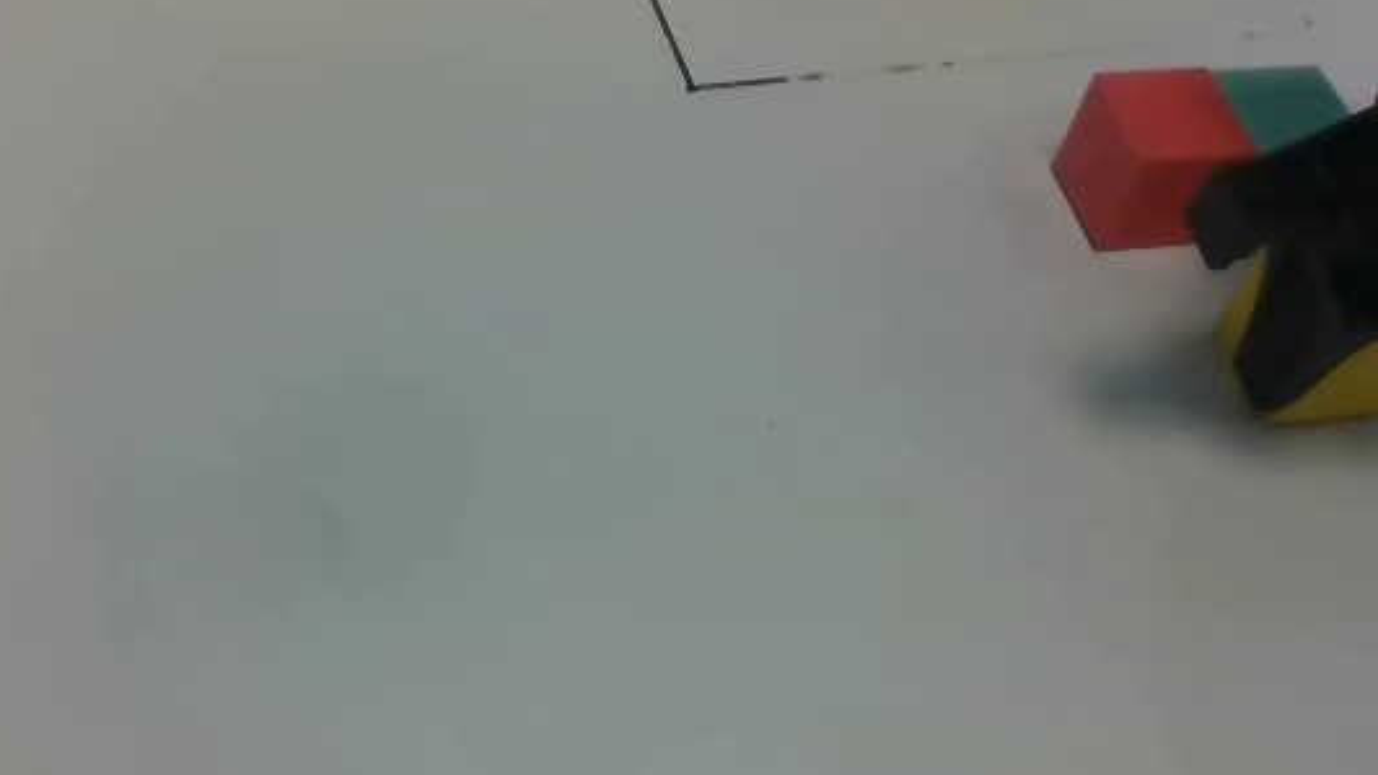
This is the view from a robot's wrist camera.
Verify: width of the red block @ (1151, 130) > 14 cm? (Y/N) N
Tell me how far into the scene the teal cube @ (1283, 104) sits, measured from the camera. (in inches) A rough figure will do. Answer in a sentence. The teal cube @ (1283, 104) has a depth from the camera of 18 in.
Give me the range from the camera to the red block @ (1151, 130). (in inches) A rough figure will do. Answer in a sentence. The red block @ (1151, 130) lies at roughly 18 in from the camera.
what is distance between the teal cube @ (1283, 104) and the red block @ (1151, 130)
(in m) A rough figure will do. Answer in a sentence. As the crow flies, the teal cube @ (1283, 104) to the red block @ (1151, 130) is 0.04 m.
